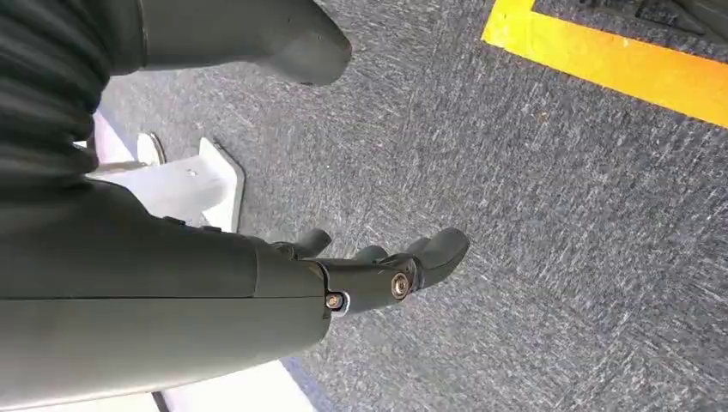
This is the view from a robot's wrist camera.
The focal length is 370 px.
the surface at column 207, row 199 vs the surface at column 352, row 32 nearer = the surface at column 352, row 32
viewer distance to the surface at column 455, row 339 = 28.7 inches
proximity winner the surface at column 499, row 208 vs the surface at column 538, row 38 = the surface at column 538, row 38
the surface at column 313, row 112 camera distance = 35.4 inches
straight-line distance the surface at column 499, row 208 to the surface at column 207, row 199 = 36.4 inches
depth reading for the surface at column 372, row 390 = 37.5 inches
